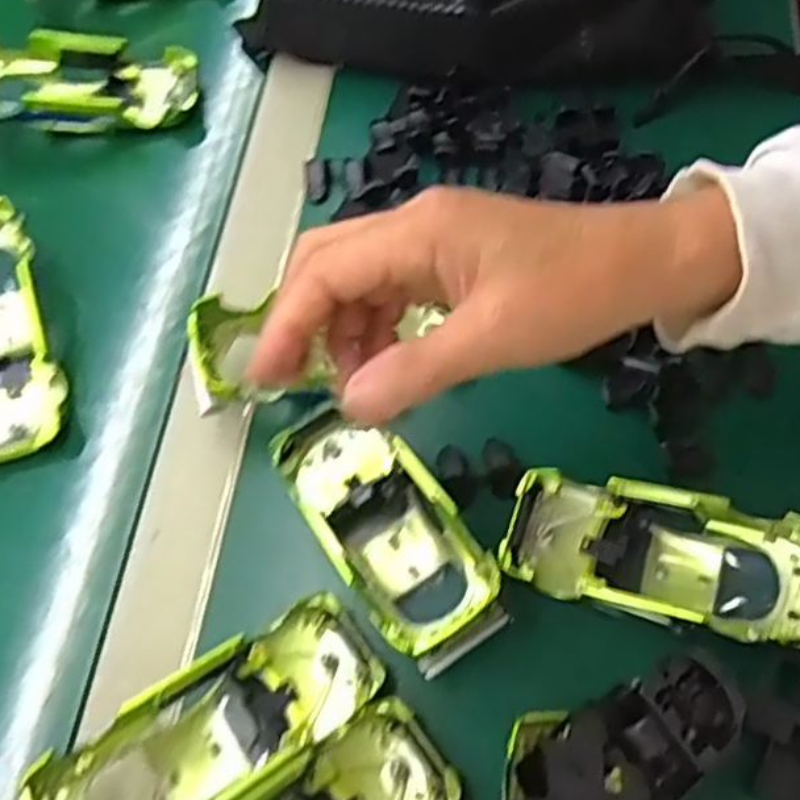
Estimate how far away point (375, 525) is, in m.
0.353
